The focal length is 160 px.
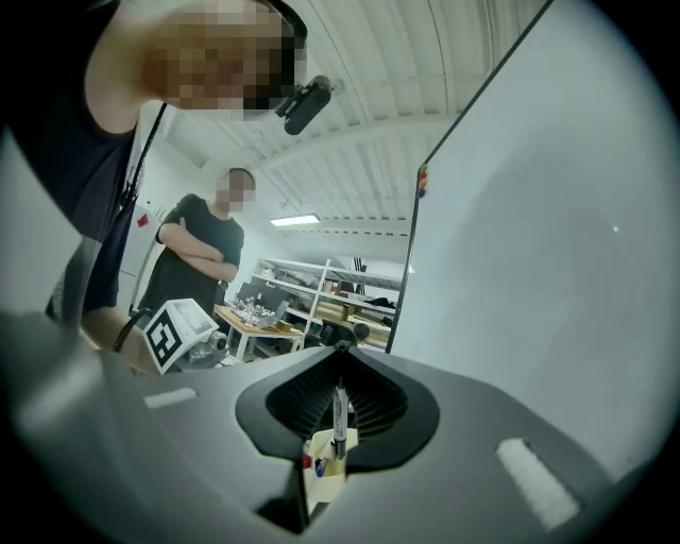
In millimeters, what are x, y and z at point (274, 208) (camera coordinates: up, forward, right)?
(1297, 3147, -1458)

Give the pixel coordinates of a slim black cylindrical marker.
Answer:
(339, 417)

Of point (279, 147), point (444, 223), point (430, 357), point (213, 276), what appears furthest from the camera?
point (279, 147)

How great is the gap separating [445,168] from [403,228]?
2.284 m

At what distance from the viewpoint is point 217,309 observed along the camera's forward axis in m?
1.804

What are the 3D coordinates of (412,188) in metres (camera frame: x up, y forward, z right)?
(1.007, 1.781, 0.861)

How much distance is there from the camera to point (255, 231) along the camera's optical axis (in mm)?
3221

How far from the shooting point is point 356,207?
8.187 ft

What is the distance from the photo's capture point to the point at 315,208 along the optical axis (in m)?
2.847

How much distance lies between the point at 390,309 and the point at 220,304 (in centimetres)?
252.7

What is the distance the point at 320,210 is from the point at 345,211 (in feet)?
1.680

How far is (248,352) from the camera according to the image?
244.5 cm

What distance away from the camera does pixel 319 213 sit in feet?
9.648

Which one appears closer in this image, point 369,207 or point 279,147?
point 279,147

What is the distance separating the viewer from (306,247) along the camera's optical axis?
3681 mm

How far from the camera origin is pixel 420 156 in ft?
4.439

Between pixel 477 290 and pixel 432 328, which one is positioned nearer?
pixel 477 290

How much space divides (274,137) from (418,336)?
238.3cm
